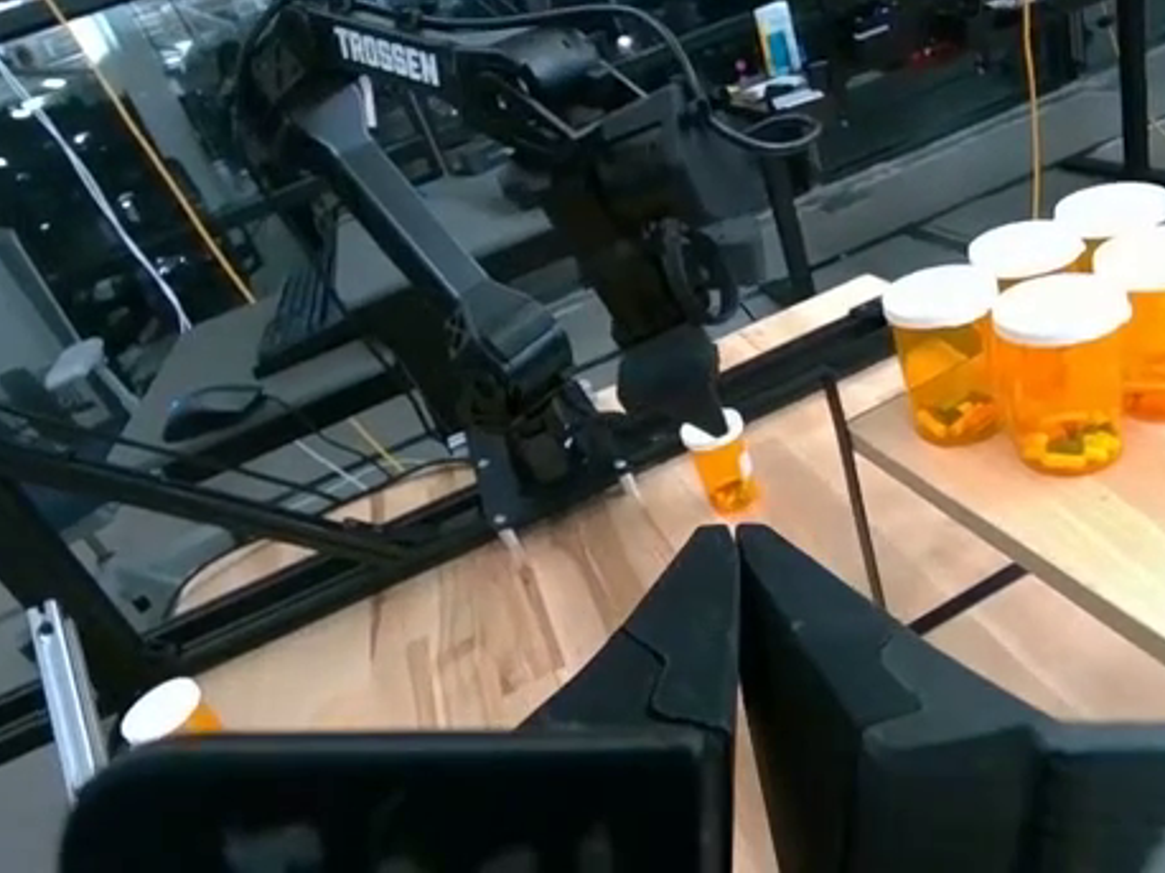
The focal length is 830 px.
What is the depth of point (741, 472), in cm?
60.9
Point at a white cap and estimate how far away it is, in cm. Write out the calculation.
Location: (1059, 311)
Edge pixels: (994, 325), (1126, 296)
Apparent span = √((1126 − 994)² + (325 − 296)²) = 135 px
Physical span ≈ 4.6 cm
Depth = focal length × physical span ÷ apparent span = 830 × 4.6 ÷ 135 = 28.3 cm
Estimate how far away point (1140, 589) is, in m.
0.257
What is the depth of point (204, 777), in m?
0.034
